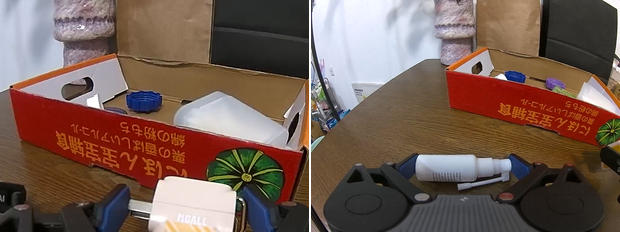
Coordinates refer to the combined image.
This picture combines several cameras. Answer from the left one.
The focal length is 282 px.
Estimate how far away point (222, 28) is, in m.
0.425
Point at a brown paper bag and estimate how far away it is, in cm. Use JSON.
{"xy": [165, 9], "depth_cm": 48.5}
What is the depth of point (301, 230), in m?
0.075
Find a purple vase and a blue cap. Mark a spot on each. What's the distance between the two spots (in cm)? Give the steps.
Purple vase: at (84, 13), depth: about 48.5 cm
Blue cap: at (143, 101), depth: about 40.9 cm
Offset across the image: about 22.3 cm
Depth offset = 48.5 - 40.9 = 7.6 cm
Total distance = sqrt(offset across the image^2 + depth offset^2) = sqrt(22.3^2 + 7.6^2) = 23.6 cm
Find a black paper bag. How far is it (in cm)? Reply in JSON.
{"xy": [294, 16], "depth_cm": 38.3}
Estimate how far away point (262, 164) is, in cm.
19.4
